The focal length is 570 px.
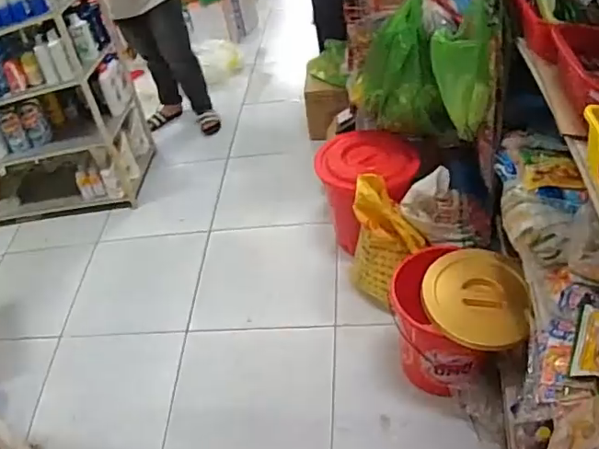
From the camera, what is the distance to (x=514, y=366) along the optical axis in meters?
1.419

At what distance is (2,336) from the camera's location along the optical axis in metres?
1.911

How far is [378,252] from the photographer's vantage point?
170.8 cm

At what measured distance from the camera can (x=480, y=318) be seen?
138.5 centimetres

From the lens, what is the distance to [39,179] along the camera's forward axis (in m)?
2.587

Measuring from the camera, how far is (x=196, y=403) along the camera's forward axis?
5.420 ft

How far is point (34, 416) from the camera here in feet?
5.374

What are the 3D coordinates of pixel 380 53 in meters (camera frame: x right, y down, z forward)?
(0.251, -0.545, 1.727)

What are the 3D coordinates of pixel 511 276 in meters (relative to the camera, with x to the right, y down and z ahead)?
(0.587, 0.125, 1.500)

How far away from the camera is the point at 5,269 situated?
7.165 ft

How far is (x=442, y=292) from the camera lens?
140.7 cm
